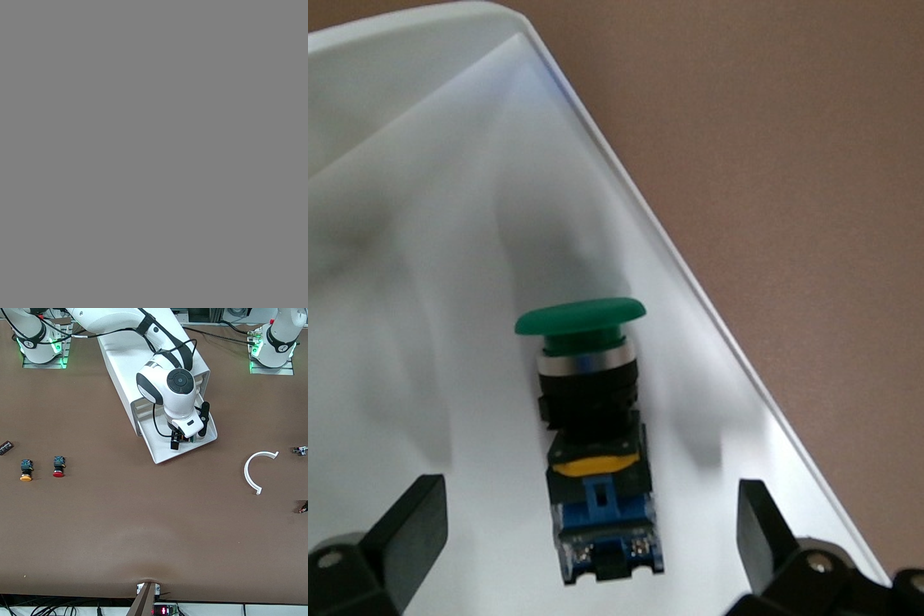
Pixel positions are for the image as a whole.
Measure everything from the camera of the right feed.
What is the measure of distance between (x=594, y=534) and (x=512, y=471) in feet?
0.16

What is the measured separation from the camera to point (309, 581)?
101 millimetres

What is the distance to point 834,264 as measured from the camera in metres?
0.23

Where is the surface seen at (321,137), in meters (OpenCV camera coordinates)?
(-0.088, -0.051, 0.150)

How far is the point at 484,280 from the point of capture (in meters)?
0.17

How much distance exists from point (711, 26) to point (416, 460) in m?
0.22

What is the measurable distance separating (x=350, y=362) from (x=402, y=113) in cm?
8.5

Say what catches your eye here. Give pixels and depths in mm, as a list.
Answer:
- button (589, 430): 142 mm

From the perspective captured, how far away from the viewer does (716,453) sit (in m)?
0.17

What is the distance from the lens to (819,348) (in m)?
0.24

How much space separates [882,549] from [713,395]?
0.16m

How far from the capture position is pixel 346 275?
0.17 m

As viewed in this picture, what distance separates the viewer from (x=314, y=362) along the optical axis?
17.2 centimetres

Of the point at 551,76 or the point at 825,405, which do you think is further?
the point at 825,405

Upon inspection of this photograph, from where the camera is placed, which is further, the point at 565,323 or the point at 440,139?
the point at 440,139

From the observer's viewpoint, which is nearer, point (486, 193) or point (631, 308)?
point (631, 308)

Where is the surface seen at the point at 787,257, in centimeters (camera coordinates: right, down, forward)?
(8.2, -2.4, 23.6)

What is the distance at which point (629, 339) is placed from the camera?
15.1cm
